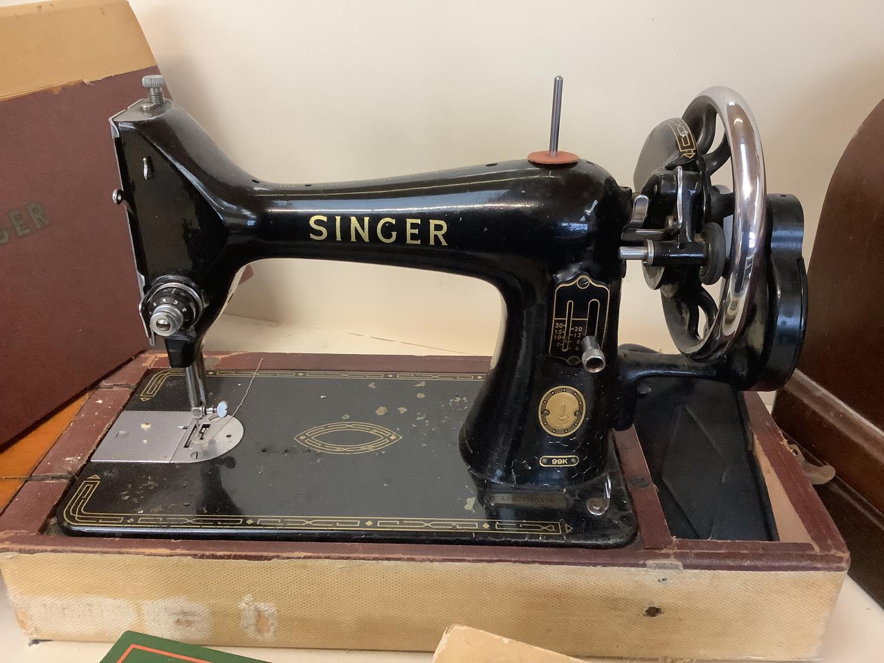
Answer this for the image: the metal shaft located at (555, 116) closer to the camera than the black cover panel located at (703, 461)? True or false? true
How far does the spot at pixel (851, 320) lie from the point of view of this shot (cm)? It's about 64.1 centimeters away.
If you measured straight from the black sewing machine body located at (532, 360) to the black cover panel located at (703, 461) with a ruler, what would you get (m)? About 0.159 meters, straight-line.
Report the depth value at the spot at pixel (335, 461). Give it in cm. Somewhere near 61.1 centimeters.
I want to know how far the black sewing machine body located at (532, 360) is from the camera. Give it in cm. It's about 57.3 centimeters away.
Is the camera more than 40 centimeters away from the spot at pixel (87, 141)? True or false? true
